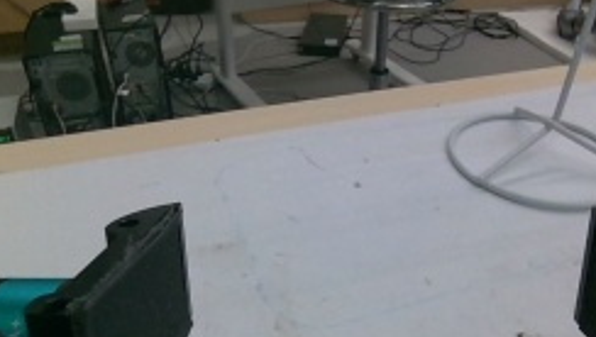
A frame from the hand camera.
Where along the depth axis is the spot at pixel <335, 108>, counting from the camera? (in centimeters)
49.5 centimeters
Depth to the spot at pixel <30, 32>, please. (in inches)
58.6 inches
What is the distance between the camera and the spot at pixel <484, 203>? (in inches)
14.0 inches
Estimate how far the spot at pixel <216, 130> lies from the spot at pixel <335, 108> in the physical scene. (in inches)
4.4 inches
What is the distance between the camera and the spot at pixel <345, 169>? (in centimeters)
39.4 centimeters
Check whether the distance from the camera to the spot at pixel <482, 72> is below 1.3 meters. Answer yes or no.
No
